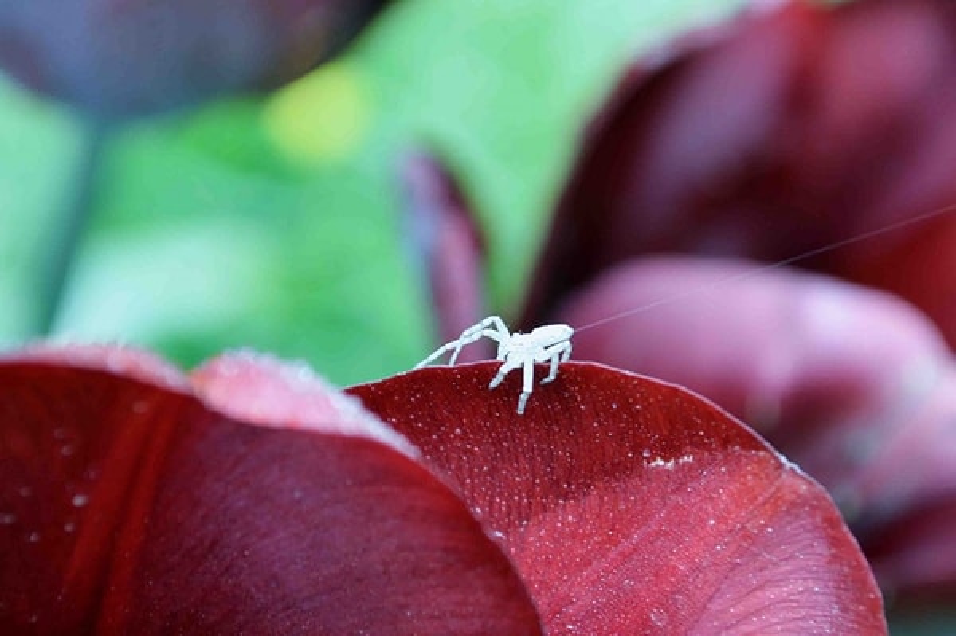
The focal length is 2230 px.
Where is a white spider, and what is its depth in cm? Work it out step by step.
Location: (515, 351)
Opposite edges: (415, 365), (569, 353)
Apparent span = √((569 − 415)² + (365 − 353)²) = 154 px
Real span ≈ 1.1 cm
Depth = focal length × real span ÷ apparent span = 2230 × 1.1 ÷ 154 = 15.9 cm
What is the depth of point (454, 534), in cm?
12.4
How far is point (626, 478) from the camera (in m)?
0.135
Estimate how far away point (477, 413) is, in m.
0.132
